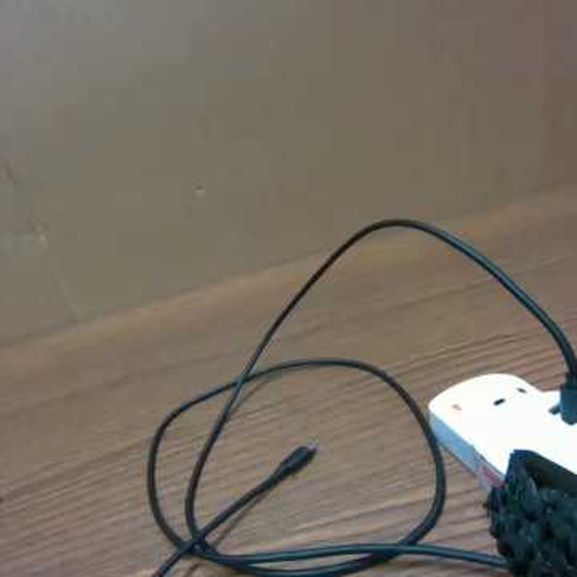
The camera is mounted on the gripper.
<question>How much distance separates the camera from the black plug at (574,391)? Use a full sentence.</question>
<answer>The black plug at (574,391) is at a depth of 26.0 cm.</answer>
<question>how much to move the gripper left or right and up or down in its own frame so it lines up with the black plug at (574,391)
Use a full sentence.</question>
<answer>The in-plane displacement from the gripper axis to the black plug at (574,391) amounts to 16.1 cm to the right and 8.5 cm down.</answer>
